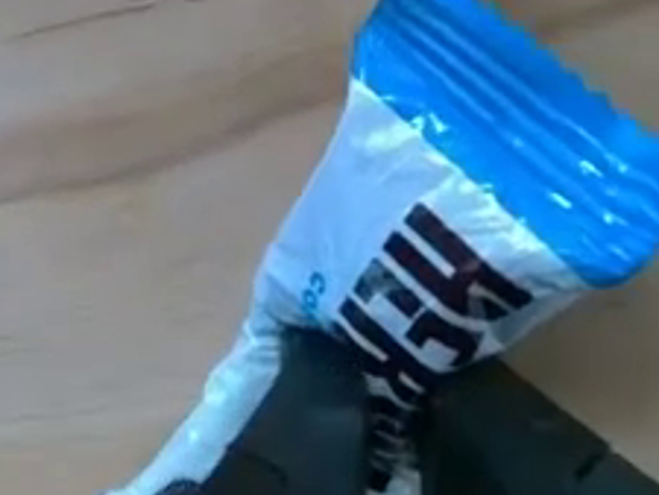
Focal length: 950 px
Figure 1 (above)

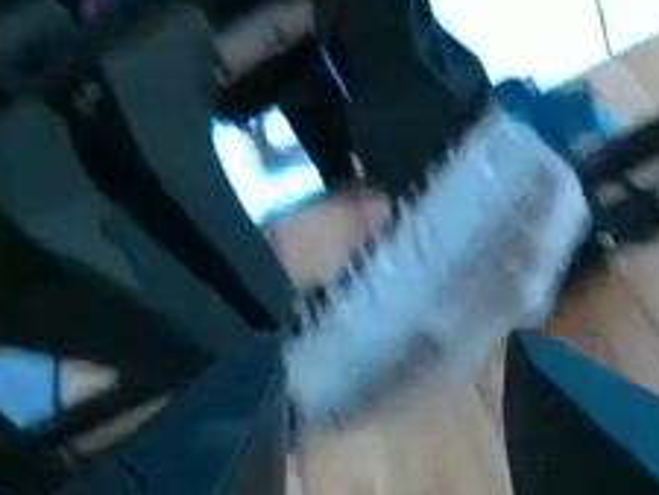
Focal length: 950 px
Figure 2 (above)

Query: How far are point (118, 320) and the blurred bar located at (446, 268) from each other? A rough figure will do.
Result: 6 centimeters.
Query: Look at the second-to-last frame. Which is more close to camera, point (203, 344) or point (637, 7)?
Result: Point (637, 7).
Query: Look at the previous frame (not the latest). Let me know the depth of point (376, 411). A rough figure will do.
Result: 9 centimeters.
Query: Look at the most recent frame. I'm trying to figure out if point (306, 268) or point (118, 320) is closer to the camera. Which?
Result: Point (118, 320).
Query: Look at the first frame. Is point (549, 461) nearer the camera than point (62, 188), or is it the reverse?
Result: Point (549, 461).
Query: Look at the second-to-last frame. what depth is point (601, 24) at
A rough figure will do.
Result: 8 centimeters.
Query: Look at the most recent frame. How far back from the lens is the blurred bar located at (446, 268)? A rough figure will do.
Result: 16 centimeters.
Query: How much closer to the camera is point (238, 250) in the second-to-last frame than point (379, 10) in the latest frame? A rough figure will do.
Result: 40 centimeters.
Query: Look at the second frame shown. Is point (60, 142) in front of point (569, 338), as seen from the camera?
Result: Yep.
